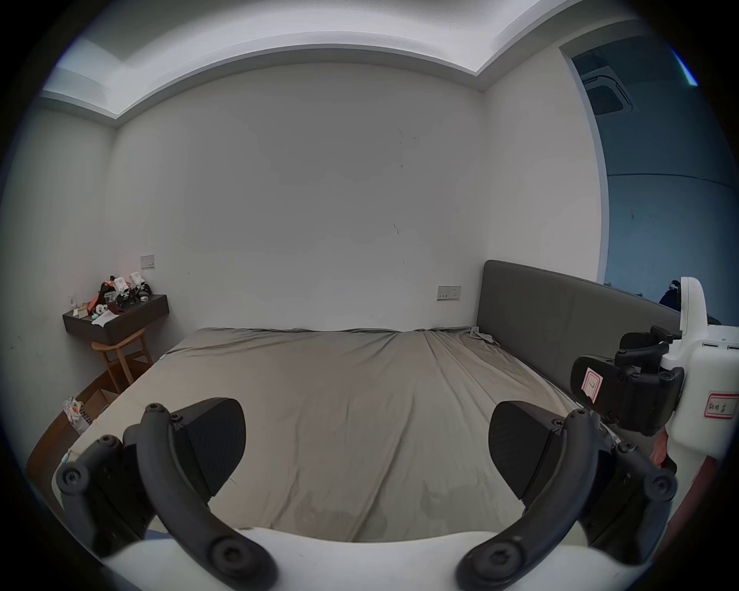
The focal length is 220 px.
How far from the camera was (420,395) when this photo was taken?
31.41 inches

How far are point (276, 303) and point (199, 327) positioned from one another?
65.7 centimetres

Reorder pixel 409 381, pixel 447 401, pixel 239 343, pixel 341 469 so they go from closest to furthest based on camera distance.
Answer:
1. pixel 341 469
2. pixel 447 401
3. pixel 409 381
4. pixel 239 343

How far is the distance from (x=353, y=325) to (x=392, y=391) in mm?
645

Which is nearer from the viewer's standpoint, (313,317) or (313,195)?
(313,195)

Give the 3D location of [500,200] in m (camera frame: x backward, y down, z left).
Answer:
(-1.222, -0.648, -0.884)

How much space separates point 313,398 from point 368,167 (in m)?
1.238

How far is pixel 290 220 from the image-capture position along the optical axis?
118.0cm

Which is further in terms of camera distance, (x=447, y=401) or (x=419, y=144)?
(x=419, y=144)

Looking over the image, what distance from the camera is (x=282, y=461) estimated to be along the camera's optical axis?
463 millimetres

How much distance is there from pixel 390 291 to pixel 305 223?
66.6 centimetres

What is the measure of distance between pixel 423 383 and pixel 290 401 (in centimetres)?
54.9

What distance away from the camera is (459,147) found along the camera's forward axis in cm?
118.5

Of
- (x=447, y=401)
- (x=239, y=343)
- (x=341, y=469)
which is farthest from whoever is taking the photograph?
(x=239, y=343)

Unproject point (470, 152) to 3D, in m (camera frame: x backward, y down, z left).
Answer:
(-1.199, -0.998, -0.693)

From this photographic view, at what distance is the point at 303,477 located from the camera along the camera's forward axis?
42.6 centimetres

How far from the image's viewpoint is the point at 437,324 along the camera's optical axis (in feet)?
4.896

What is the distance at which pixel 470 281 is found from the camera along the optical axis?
1.441 meters

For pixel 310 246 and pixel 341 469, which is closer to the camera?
pixel 341 469

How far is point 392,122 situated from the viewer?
109.3 cm

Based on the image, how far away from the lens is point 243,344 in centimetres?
109.1

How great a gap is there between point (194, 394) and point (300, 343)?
25.54 inches

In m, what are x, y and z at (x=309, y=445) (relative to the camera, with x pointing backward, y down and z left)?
(-0.536, 0.443, 0.180)
